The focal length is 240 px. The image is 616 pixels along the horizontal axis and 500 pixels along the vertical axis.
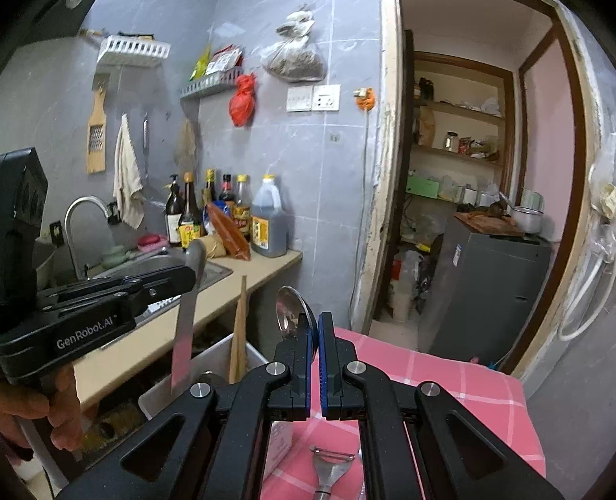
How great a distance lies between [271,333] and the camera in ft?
3.30

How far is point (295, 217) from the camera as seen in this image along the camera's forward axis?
2.561 ft

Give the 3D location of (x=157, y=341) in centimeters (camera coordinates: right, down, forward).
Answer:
(-28.3, 16.8, 36.6)

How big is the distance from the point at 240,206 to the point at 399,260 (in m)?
1.11

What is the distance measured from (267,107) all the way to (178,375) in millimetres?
791

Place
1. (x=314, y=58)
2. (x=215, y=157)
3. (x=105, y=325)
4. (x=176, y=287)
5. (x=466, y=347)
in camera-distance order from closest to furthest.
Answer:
1. (x=105, y=325)
2. (x=176, y=287)
3. (x=314, y=58)
4. (x=215, y=157)
5. (x=466, y=347)

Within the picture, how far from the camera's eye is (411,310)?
1.67 m

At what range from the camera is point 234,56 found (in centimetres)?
62.3

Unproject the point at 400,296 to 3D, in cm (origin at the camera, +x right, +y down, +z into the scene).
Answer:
(63.7, 31.5, 156.9)

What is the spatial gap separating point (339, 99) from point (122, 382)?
0.83m

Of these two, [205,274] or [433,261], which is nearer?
[205,274]

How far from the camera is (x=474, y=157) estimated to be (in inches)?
55.69

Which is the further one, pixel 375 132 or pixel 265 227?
pixel 265 227

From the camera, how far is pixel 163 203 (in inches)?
31.75

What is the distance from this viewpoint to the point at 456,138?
1.45m

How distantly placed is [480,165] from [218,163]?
183.1 cm

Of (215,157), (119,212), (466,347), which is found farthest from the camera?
(466,347)

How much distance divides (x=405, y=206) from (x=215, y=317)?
1727 millimetres

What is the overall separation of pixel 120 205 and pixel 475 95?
229.8 cm

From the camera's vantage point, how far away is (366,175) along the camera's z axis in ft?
2.10

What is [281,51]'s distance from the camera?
52.1cm

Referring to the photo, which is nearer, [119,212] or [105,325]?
[105,325]

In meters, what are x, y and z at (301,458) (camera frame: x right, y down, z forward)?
(-0.008, 0.258, 0.218)
